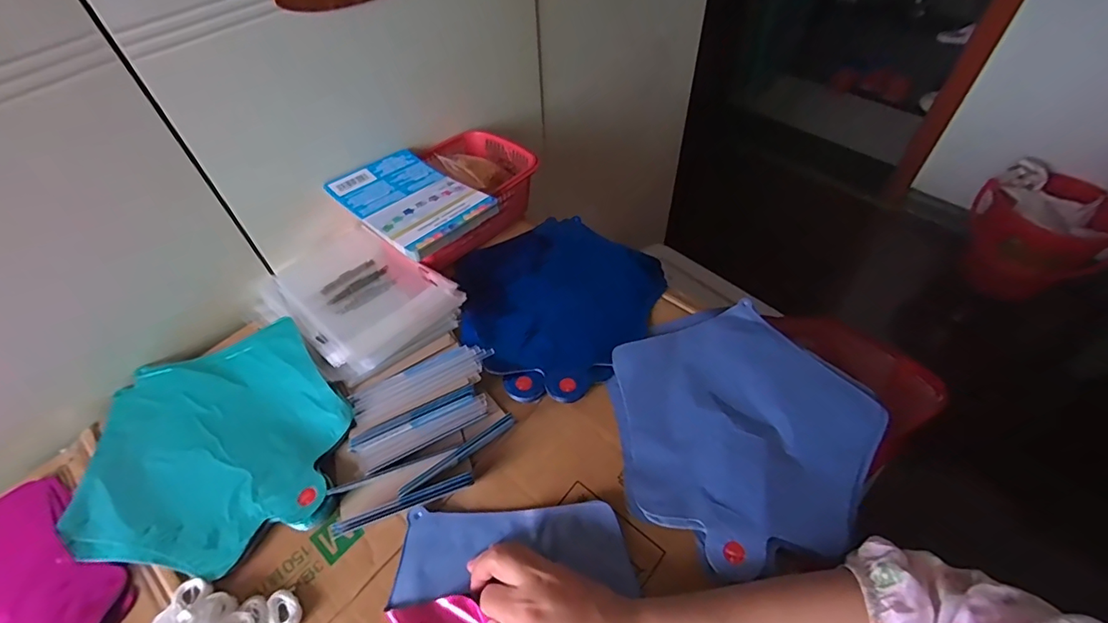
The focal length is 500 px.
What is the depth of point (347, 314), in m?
0.542
